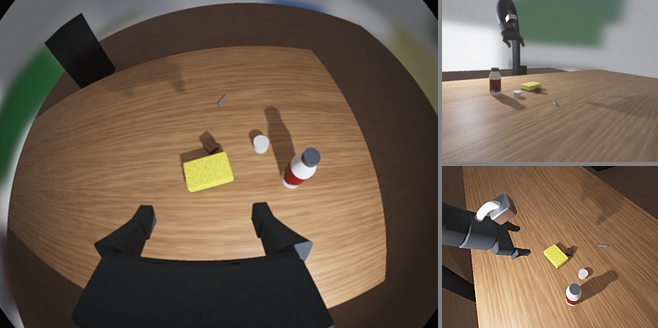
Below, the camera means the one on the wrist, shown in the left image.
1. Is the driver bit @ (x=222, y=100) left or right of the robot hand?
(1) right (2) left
(1)
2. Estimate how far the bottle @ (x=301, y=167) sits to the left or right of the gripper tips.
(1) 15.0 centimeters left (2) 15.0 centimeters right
(2)
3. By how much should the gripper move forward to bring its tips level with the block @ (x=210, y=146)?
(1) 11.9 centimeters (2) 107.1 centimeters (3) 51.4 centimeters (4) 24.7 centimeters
(4)
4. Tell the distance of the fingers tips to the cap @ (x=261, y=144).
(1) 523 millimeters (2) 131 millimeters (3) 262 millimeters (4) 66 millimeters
(3)
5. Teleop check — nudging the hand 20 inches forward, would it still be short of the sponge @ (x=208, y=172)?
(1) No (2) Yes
(1)
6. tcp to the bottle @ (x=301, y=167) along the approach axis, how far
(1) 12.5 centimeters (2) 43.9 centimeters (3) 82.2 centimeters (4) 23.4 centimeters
(1)
